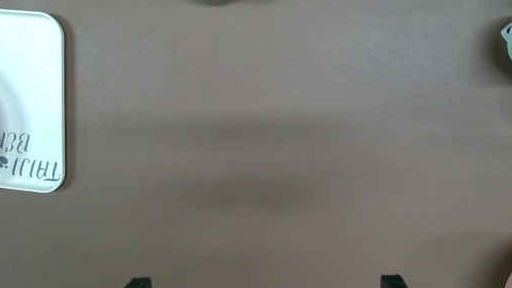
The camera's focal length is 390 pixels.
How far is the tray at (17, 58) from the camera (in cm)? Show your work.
Actual size ≈ 26.7 cm
Edge pixels: (17, 11), (17, 189)
Size in the image = 189 - 11 = 178 px
Depth = focal length × actual size / size in the image = 390 × 26.7 / 178 = 58.5 cm
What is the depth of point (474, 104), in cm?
51.3
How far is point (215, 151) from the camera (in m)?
0.560
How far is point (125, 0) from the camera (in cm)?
54.2
